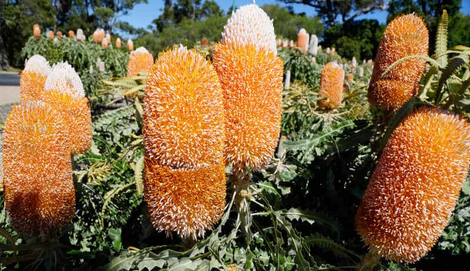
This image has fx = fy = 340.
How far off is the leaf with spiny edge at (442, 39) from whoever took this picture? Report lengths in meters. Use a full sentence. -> Judging by eye, the leaf with spiny edge at (442, 39) is 0.440 meters from the camera.
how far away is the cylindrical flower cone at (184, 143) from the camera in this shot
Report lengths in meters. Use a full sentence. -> The cylindrical flower cone at (184, 143) sits 0.290 meters from the camera.
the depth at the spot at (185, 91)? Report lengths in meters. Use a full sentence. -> Measured from the camera, the spot at (185, 91) is 0.286 meters away.
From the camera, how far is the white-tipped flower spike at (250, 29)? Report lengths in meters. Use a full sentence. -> Along the camera's viewing axis, the white-tipped flower spike at (250, 29) is 0.326 meters out.
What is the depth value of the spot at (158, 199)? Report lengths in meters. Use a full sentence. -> The spot at (158, 199) appears at a camera distance of 0.310 meters.
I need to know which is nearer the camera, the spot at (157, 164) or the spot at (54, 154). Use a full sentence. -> In this photo, of the spot at (157, 164) and the spot at (54, 154), the one closer to the camera is the spot at (157, 164).
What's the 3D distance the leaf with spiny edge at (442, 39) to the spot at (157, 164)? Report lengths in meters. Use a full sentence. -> The actual distance between the leaf with spiny edge at (442, 39) and the spot at (157, 164) is close to 0.398 meters.
